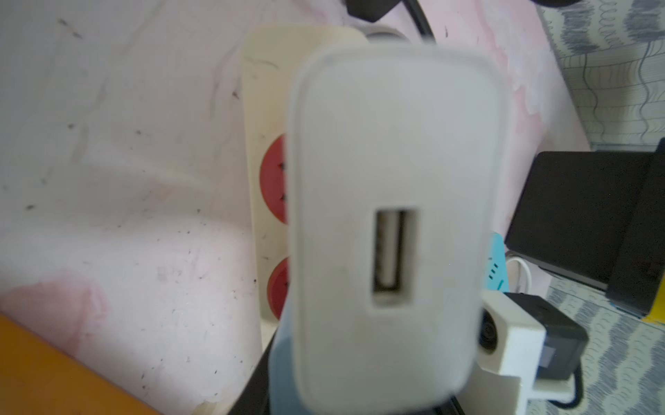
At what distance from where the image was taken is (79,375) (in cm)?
9.1

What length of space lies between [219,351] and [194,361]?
12 millimetres

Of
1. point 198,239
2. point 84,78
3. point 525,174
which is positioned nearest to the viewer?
point 84,78

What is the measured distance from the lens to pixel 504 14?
0.718 feet

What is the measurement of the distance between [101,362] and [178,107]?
10.8 centimetres

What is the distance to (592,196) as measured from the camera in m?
0.275

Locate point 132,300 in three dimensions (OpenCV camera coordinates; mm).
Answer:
(-86, 40, 102)

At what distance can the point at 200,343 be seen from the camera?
12.2cm

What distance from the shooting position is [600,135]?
52.5cm

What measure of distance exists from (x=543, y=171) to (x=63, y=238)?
0.464m

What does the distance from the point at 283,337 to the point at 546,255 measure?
376 mm

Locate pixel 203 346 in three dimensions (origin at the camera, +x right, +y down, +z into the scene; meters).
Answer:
(-0.066, 0.072, 0.123)

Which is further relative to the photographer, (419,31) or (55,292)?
(419,31)

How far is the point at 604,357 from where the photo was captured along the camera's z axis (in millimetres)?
519

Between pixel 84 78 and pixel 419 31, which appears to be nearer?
pixel 84 78

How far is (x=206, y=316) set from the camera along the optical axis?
0.121m

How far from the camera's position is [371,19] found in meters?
0.124

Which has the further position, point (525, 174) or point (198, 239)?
point (525, 174)

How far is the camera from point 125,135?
9.0 cm

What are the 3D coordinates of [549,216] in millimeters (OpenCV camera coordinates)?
(288, 18, 303)

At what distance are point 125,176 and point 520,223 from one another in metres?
0.422

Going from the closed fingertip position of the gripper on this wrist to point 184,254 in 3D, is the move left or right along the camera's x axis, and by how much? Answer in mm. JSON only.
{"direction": "left", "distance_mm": 68}

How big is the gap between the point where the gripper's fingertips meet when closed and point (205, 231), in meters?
0.072

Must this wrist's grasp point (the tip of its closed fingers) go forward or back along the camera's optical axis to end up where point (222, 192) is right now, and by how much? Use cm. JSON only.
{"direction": "forward", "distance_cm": 1.8}

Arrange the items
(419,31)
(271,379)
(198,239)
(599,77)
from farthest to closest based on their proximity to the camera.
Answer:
(599,77), (419,31), (198,239), (271,379)

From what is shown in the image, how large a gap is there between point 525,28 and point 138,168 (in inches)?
14.24

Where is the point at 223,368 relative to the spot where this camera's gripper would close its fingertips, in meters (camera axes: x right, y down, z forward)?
(-0.059, 0.037, 0.036)
